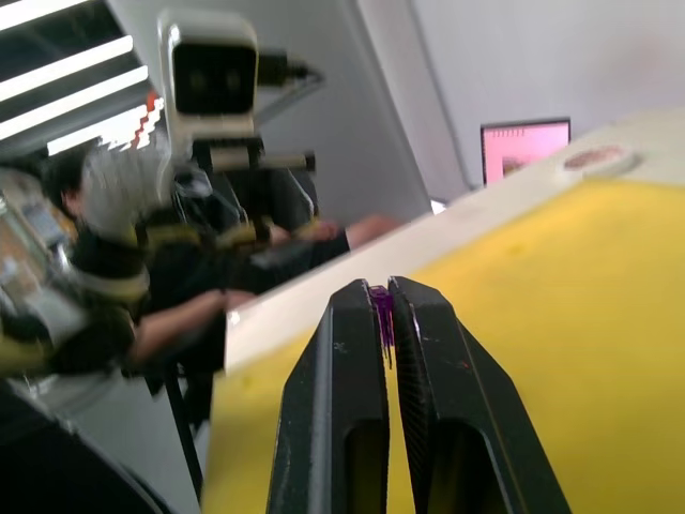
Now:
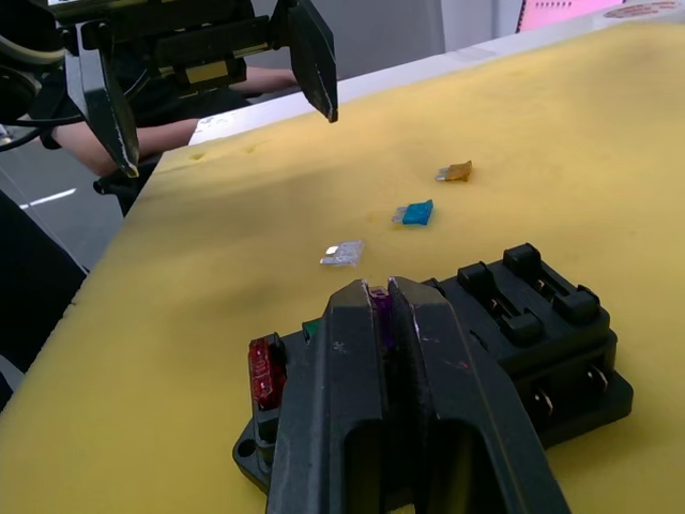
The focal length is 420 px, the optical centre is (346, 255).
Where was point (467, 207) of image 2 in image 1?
hidden
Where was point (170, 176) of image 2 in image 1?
[230, 410]
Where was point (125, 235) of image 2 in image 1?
[209, 498]
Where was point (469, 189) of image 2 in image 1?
hidden
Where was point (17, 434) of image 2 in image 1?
out of view
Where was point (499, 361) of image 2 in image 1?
on the gripper
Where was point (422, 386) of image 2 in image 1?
on the gripper
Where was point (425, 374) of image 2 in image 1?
on the gripper
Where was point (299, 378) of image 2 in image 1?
on the gripper
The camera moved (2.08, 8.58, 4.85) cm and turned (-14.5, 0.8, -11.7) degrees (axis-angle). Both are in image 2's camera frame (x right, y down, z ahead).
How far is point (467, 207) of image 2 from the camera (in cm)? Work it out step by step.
Match in image 1: hidden, so can't triangulate
Estimated depth ~ 21.6 cm
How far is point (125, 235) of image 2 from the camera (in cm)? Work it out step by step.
Match in image 1: (209, 498)
Lens distortion: small
With the camera's turn undone = (209, 498) rotated by (14.5, -0.8, 11.7) degrees = (184, 344)
Shift in y = 344 - 235 = 109 px
Pixels from centre = 344 - 255 = 89 px
Depth = (focal length * move down - pixels from centre * move ahead) / shift = (420 * 8.58 - 89 * 4.85) / 109 = (3603.6 - 431.65) / 109 = 3171.95 / 109 = 29.1 cm
